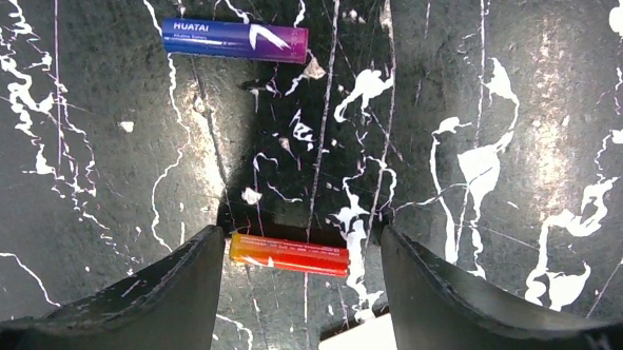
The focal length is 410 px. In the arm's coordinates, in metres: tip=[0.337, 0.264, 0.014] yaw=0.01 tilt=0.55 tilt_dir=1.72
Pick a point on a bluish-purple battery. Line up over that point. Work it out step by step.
Bluish-purple battery: at (252, 41)
Spot straight below the gripper: (303, 239)
Gap right in the picture ≈ -0.013 m
Gap up in the picture ≈ 0.067 m
Picture right, in the arm's axes = (cos(yaw), sin(yaw)) = (cos(0.01), sin(0.01)) = (1.000, 0.010)
Picture up, in the arm's axes = (-sin(yaw), cos(yaw)) = (-0.010, 1.000)
Move = gap right × picture right + gap up × picture up = -0.013 × (1.000, 0.010) + 0.067 × (-0.010, 1.000) = (-0.014, 0.067) m
Target = tip + move = (0.337, 0.264) + (-0.014, 0.067) = (0.323, 0.331) m
Distance to move = √((-0.014)² + 0.067²) = 0.068 m
Already lined up (within 0.02 m)? 0.068 ≥ 0.02, so no
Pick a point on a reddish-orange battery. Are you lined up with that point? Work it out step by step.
Reddish-orange battery: at (256, 250)
Spot straight below the gripper: (303, 239)
Gap right in the picture ≈ -0.016 m
Gap up in the picture ≈ -0.003 m
Picture right, in the arm's axes = (cos(yaw), sin(yaw)) = (cos(0.01), sin(0.01)) = (1.000, 0.010)
Picture up, in the arm's axes = (-sin(yaw), cos(yaw)) = (-0.010, 1.000)
Move = gap right × picture right + gap up × picture up = -0.016 × (1.000, 0.010) + (-0.003) × (-0.010, 1.000) = (-0.016, -0.003) m
Target = tip + move = (0.337, 0.264) + (-0.016, -0.003) = (0.321, 0.261) m
Distance to move = √((-0.016)² + (-0.003)²) = 0.016 m
Lined up (within 0.02 m)? 0.016 < 0.02, so yes
